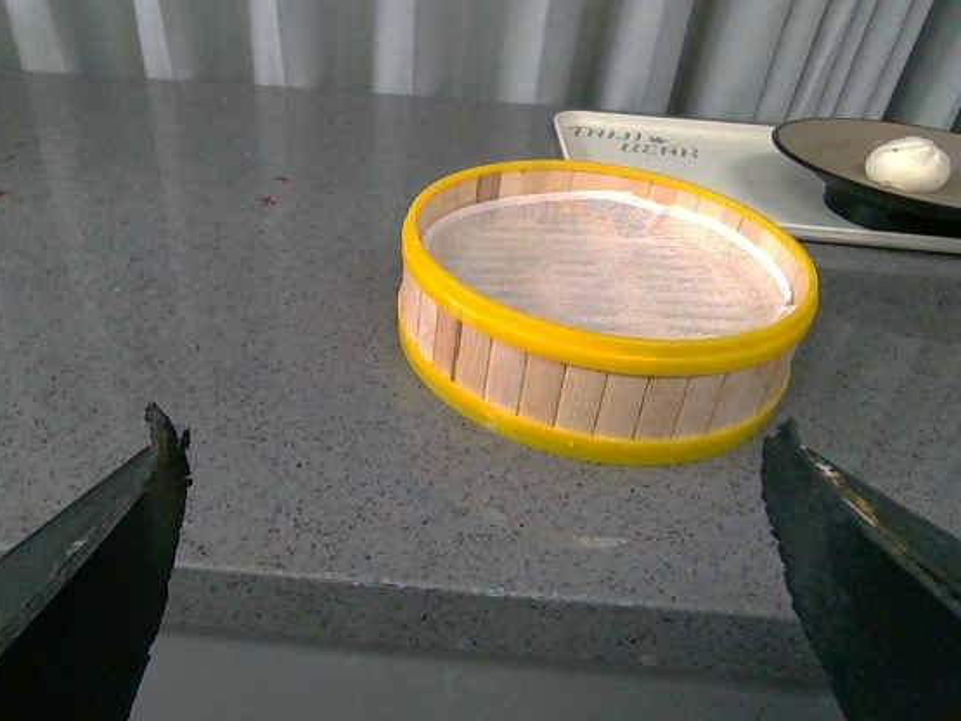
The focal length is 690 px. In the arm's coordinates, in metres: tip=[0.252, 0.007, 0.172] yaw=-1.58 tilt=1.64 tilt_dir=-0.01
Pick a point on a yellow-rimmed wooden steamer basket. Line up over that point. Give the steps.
Yellow-rimmed wooden steamer basket: at (655, 390)
Going straight down, the gripper lands: below the picture
Gap right in the picture ≈ 0.100 m
Gap up in the picture ≈ 0.168 m
Picture right, in the arm's axes = (cos(yaw), sin(yaw)) = (cos(-1.58), sin(-1.58)) = (-0.009, -1.000)
Picture up, in the arm's axes = (-sin(yaw), cos(yaw)) = (1.000, -0.009)
Move = gap right · picture right + gap up · picture up = 0.100 · (-0.009, -1.000) + 0.168 · (1.000, -0.009) = (0.167, -0.102) m
Goal = tip + move = (0.252, 0.007) + (0.167, -0.102) = (0.419, -0.095) m
Distance to move = √(0.167² + (-0.102)²) = 0.196 m
Already lined up (within 0.02 m)? 0.196 ≥ 0.02, so no
